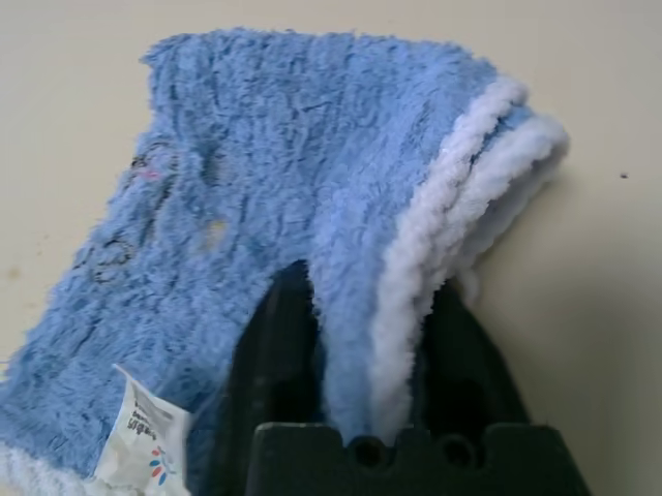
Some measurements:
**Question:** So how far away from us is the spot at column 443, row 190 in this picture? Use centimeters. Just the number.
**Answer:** 9.4

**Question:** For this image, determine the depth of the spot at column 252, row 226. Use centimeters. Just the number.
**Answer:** 13.1

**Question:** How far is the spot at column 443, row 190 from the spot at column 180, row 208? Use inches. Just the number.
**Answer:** 3.4

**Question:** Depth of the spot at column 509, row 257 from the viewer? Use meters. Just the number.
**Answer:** 0.117

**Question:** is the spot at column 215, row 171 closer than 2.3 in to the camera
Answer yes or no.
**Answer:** no

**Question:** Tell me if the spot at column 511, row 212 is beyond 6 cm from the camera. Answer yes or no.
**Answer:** yes

